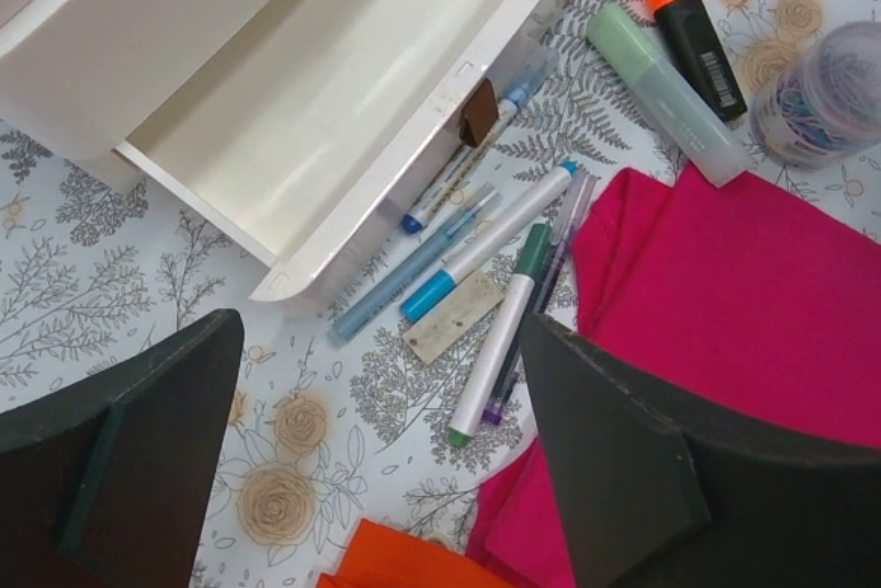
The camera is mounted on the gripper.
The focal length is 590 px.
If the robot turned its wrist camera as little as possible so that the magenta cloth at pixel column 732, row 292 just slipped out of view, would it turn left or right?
left

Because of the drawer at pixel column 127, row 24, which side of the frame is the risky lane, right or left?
left

